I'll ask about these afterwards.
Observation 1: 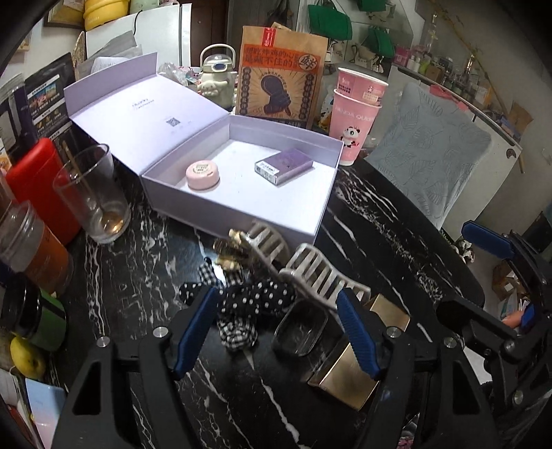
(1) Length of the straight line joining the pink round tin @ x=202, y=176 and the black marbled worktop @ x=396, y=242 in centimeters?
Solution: around 29.2 cm
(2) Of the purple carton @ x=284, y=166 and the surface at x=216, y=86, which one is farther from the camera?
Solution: the surface at x=216, y=86
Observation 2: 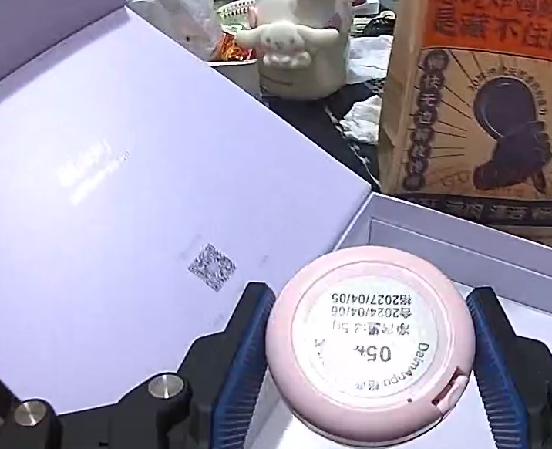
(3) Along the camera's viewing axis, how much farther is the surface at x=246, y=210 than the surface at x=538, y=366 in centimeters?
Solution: around 17.8 cm
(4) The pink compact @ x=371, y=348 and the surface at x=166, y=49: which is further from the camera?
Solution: the surface at x=166, y=49
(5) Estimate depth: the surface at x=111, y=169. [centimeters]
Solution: around 24.4 cm
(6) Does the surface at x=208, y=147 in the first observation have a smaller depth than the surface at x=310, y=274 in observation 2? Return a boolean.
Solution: false
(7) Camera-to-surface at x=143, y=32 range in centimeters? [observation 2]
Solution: around 29.9 cm
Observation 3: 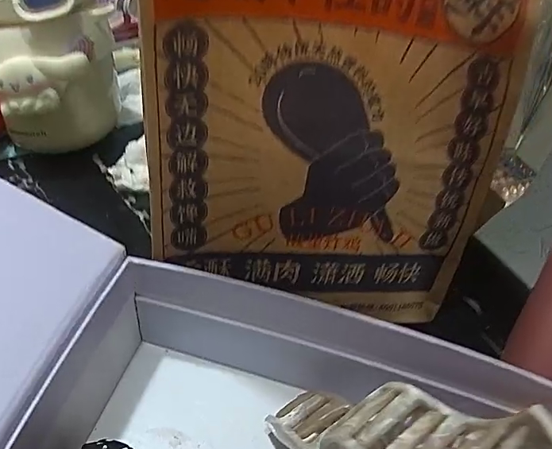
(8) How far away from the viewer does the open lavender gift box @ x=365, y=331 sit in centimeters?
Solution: around 19.1 cm
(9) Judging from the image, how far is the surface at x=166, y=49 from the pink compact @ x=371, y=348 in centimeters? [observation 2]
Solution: around 26.2 cm
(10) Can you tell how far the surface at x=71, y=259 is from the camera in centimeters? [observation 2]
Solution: around 21.5 cm
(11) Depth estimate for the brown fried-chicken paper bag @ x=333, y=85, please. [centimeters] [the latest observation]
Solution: around 17.6 cm
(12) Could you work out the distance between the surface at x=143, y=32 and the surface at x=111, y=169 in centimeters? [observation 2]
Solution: around 11.5 cm
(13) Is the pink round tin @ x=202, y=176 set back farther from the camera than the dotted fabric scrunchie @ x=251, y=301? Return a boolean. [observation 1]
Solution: true
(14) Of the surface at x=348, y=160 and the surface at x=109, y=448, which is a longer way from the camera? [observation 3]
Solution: the surface at x=348, y=160
